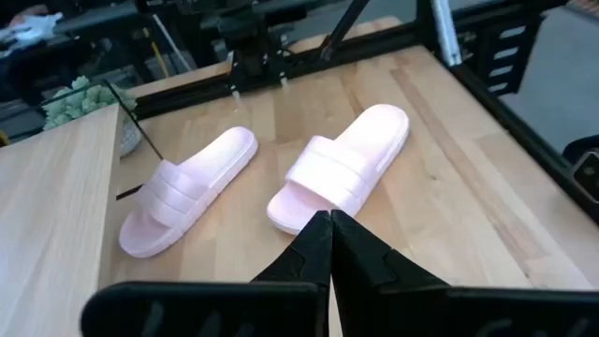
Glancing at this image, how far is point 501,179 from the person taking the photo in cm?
37.0

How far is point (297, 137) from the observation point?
0.52m

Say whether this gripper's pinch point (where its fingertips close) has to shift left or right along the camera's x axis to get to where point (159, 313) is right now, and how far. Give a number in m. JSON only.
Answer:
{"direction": "left", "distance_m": 0.027}

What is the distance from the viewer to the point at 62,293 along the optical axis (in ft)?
0.72

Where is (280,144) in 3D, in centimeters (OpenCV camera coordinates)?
(-3.7, -4.6, 51.3)

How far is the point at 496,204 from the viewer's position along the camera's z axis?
0.35m

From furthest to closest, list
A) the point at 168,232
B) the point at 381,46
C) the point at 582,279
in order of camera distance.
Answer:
the point at 381,46, the point at 168,232, the point at 582,279

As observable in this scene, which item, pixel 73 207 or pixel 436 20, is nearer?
pixel 73 207

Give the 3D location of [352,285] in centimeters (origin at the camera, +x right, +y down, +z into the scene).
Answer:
(1.2, 2.7, 7.2)

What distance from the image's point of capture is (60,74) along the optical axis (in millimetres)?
1988

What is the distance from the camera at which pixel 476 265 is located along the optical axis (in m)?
0.31

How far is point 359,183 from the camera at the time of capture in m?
0.36

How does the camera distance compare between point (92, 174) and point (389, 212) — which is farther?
point (389, 212)

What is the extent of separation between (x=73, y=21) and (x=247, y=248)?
990 mm

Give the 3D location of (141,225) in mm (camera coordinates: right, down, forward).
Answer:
(-224, 74, 421)

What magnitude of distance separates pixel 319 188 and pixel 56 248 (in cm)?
25.6

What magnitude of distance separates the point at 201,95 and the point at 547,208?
0.63m

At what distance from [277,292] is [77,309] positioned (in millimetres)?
244

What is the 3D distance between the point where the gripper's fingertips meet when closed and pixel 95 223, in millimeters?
247

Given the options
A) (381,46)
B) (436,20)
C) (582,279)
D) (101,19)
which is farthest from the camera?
(101,19)

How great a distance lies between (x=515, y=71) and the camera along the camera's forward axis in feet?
2.23

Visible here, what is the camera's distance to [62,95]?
0.52 metres

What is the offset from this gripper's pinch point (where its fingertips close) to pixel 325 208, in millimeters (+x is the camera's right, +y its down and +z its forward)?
(18, 25, 259)

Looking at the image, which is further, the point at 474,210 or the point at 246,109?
the point at 246,109

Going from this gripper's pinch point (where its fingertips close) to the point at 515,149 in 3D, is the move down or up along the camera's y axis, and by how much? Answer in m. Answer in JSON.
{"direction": "up", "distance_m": 0.049}

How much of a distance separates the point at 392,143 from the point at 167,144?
427 mm

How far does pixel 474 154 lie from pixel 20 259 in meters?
0.50
